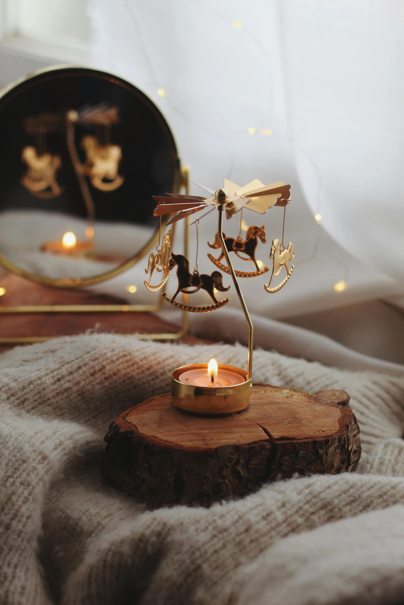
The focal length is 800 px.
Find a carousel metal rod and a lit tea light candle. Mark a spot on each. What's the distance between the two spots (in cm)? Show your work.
Carousel metal rod: pixel (236, 286), depth: about 46.1 cm
Lit tea light candle: pixel (211, 376), depth: about 45.8 cm
Difference in the image plane: about 5.4 cm
Depth difference = 46.1 - 45.8 = 0.3 cm
Straight-line distance = sqrt(difference in the image plane^2 + depth difference^2) = sqrt(5.4^2 + 0.3^2) = 5.4 cm
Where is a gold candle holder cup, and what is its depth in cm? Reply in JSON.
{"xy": [211, 393], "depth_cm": 43.5}
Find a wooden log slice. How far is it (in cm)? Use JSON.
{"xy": [229, 445], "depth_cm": 40.7}
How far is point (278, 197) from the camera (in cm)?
44.4
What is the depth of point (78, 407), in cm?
49.0
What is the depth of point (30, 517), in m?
0.401
